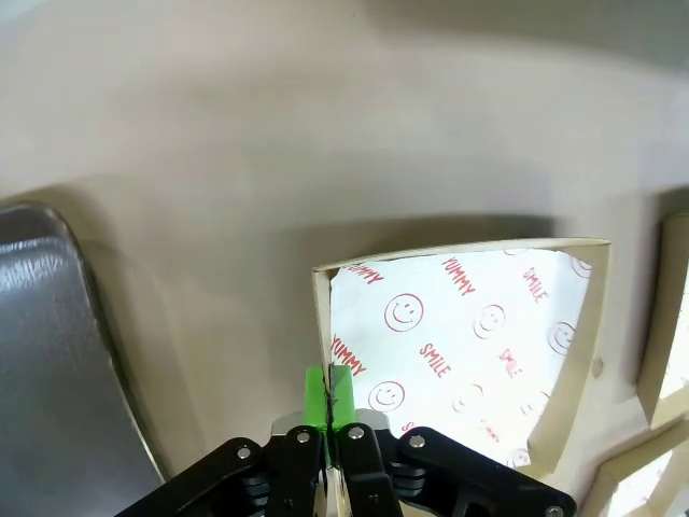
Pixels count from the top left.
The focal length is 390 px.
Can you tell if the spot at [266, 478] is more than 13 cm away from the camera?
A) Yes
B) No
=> B
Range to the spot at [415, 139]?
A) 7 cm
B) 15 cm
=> B
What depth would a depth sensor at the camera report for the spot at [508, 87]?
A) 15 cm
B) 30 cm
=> A
